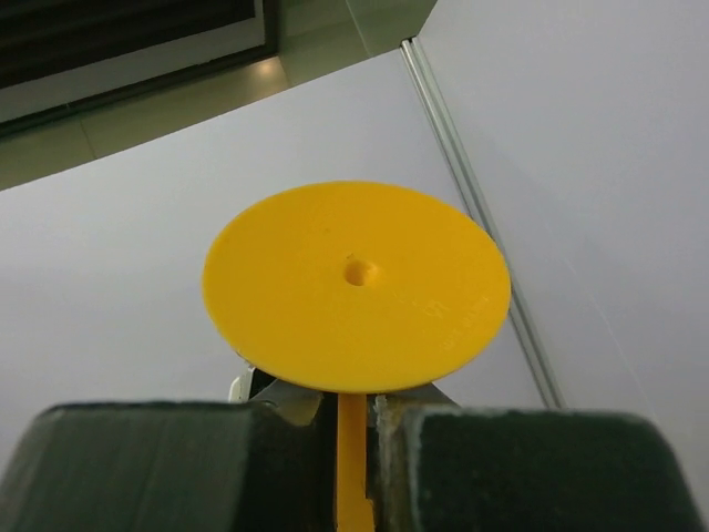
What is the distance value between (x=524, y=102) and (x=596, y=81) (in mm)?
123

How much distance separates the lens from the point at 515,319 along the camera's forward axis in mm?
802

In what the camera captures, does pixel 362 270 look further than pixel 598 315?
No

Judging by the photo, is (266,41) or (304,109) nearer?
(304,109)

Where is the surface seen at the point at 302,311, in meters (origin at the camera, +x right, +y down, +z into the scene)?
(-0.012, 0.009, 0.093)

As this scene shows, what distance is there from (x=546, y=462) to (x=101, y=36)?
2.13 m

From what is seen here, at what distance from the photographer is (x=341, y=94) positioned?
0.76 m

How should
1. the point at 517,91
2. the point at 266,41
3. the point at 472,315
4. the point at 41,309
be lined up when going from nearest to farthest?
the point at 472,315, the point at 517,91, the point at 41,309, the point at 266,41

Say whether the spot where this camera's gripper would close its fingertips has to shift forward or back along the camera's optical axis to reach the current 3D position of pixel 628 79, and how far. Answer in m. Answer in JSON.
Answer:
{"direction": "forward", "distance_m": 0.286}

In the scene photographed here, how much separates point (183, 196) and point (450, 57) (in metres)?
0.49

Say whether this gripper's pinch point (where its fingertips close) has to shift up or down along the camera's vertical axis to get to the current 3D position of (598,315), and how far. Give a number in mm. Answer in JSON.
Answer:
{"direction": "down", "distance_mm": 44}

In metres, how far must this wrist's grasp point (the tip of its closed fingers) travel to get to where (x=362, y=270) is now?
0.05

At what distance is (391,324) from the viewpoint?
92 mm

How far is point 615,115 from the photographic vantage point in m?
0.47

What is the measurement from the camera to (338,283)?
0.324ft

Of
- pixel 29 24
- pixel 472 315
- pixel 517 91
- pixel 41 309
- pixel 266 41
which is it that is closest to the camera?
pixel 472 315

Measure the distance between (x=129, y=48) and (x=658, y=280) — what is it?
201.3 centimetres

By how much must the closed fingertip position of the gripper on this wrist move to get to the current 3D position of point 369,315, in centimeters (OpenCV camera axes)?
(0.3, -0.9, -5.6)

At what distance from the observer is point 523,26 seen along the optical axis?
0.54 meters

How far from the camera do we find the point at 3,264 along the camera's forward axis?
0.67 meters

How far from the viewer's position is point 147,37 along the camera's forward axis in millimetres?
1745

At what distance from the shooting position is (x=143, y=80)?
1894mm

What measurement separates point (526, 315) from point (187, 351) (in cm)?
59.4

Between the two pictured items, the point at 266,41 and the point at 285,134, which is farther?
the point at 266,41

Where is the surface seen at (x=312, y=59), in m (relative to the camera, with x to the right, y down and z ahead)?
(-0.212, -0.987, 2.011)

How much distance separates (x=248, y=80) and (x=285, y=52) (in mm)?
216

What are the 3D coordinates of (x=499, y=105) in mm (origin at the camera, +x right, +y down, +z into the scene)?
(208, -244, 639)
